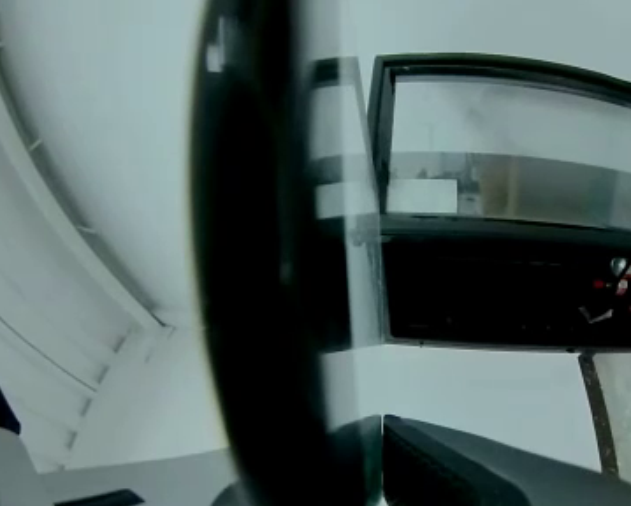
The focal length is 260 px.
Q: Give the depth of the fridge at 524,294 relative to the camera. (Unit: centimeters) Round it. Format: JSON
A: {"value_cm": 58}
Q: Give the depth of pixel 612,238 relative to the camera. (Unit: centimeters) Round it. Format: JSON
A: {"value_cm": 24}
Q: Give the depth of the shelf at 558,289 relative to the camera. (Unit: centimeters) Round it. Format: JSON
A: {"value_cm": 55}
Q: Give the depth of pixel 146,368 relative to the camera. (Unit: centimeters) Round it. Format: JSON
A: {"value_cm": 169}
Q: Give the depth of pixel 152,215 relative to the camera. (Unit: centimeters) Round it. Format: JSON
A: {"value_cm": 121}
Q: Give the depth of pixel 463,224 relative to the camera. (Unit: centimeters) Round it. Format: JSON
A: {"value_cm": 33}
